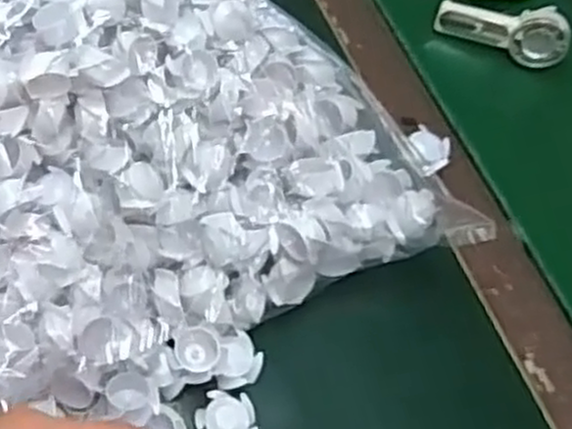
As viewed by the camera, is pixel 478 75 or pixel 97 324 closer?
pixel 97 324

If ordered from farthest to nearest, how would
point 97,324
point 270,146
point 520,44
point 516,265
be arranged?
point 520,44
point 516,265
point 270,146
point 97,324

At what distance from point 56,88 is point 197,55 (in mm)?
83

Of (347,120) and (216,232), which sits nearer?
(216,232)

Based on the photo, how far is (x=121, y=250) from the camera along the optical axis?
43.1cm

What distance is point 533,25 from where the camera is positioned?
60.3 cm

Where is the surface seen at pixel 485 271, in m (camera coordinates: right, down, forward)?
(0.120, 0.034, 0.518)

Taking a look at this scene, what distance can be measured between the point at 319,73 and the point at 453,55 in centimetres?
20.3

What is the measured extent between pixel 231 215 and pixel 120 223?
0.208 ft

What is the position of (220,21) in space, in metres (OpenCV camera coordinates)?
(-0.038, -0.112, 0.434)

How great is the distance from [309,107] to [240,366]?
0.522ft

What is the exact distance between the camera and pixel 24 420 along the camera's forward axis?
272 mm

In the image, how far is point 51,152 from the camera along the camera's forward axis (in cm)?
42.5

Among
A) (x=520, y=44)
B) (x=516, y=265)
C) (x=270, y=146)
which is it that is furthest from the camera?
(x=520, y=44)

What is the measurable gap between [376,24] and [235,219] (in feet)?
0.88

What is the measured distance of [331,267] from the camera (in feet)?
1.55

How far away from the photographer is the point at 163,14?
43.3cm

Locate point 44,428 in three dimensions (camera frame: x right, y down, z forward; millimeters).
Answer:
(-88, 79, 273)

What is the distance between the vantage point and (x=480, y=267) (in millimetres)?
519

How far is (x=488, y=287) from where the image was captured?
515 millimetres

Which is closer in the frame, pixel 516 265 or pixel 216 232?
pixel 216 232

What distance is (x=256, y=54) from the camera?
450 mm

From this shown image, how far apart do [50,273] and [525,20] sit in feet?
1.33
